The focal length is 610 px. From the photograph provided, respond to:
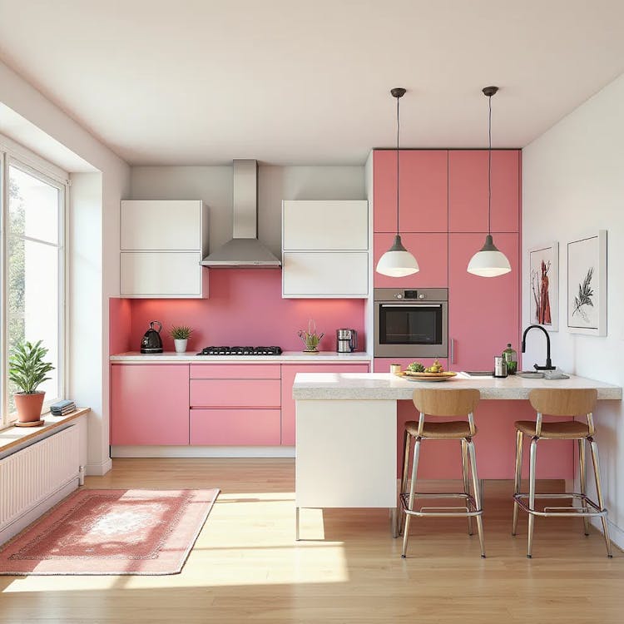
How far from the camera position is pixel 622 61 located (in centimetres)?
335

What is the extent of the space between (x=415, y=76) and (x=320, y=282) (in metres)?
2.33

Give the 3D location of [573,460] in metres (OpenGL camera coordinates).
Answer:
(1.73, -0.98, -4.02)

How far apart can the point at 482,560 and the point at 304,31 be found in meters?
2.91

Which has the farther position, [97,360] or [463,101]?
[97,360]

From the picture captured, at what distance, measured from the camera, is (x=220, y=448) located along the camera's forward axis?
556cm

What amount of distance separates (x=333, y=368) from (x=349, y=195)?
174 centimetres

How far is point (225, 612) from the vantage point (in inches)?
107

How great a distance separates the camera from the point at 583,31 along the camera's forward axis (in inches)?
118

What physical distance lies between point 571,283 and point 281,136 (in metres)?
2.47

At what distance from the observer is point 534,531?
3.73m

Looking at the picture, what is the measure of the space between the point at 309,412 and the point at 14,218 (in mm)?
2421

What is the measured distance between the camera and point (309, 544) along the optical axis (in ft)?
11.6

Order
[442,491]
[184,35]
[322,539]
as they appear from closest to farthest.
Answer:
1. [184,35]
2. [322,539]
3. [442,491]

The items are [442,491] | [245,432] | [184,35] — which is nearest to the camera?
[184,35]

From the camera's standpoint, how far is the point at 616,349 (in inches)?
141

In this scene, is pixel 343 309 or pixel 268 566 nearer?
pixel 268 566

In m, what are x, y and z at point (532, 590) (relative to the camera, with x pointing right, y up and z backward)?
(1.06, -1.35, -2.94)

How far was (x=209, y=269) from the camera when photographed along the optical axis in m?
5.92

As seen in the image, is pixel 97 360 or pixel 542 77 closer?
pixel 542 77

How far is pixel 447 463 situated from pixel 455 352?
1.43m

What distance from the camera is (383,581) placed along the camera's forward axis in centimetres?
303

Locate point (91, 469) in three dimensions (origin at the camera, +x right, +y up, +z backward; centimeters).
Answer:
(-182, -131, -504)
